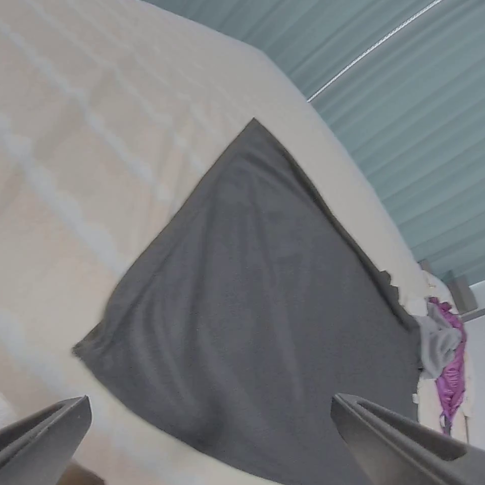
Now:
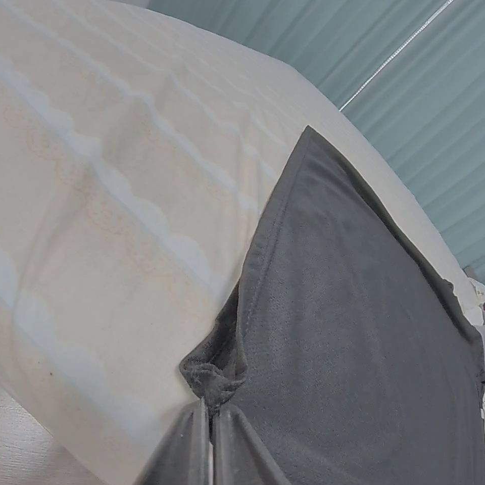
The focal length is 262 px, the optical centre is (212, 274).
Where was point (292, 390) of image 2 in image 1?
[178, 355]
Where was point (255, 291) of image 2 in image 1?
[154, 273]
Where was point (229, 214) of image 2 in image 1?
[143, 204]
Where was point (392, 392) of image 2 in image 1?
[295, 368]
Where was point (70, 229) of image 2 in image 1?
[1, 219]
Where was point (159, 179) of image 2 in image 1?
[82, 174]
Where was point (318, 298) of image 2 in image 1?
[220, 280]
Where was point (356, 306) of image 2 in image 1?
[264, 289]
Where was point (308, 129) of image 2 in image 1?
[253, 121]
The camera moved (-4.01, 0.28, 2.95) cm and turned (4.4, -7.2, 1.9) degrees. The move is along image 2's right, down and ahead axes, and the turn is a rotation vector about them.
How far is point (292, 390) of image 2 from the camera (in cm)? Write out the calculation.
Same point in image 1: (178, 355)
Lens distortion: too large to triangulate
Estimated depth: about 12.3 cm
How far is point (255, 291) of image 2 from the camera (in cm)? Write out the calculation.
Same point in image 1: (154, 273)
Lens distortion: small
Corrected for the turn = (154, 273) rotated by (-4.4, 7.2, -1.9) degrees = (188, 294)
Disparity in x = 188 - 255 = -67 px
Pixels from centre = 188 - 212 = -24 px
Depth = (focal length * move right - pixels from centre * move ahead) / disparity = (262 * (-4.01) - (-24) * 2.95) / (-67) = (-1050.62 - (-70.8)) / (-67) = -979.82 / (-67) = 14.6 cm
